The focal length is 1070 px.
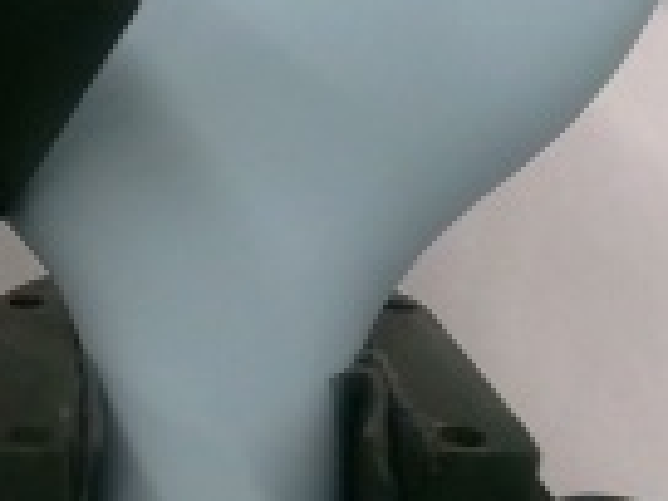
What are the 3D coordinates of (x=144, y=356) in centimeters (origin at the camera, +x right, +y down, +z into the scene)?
(-1.5, 0.8, 8.4)

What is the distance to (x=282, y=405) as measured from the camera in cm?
8.8

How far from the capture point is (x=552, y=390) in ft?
0.631

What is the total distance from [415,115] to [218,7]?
0.70 inches

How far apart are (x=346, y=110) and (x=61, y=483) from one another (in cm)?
3.4

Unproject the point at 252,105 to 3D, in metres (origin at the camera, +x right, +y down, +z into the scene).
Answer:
(-0.006, -0.010, 0.079)

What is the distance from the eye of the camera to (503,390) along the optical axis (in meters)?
0.191

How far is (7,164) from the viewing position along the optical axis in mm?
64

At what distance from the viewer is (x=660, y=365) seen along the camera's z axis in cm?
19.9

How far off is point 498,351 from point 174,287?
11.9 centimetres

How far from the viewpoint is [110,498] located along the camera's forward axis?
0.086 m

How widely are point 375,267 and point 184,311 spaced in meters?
0.016

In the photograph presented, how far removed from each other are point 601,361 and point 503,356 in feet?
0.056

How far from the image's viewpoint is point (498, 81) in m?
0.086

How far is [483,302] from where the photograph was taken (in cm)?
20.0

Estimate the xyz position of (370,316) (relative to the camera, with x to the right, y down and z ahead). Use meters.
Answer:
(0.003, 0.006, 0.093)

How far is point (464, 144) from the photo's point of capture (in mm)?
88
